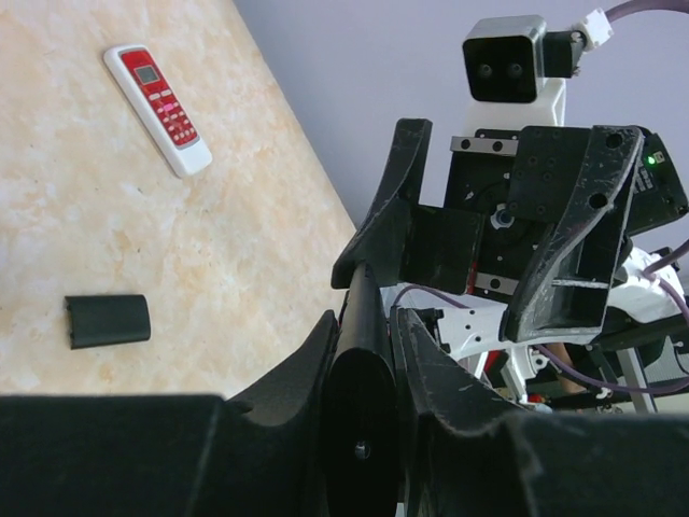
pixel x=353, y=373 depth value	89 mm
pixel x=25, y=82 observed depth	373 mm
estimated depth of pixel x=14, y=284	326 mm
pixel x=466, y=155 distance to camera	285 mm
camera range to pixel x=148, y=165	458 mm
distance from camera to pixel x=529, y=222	261 mm
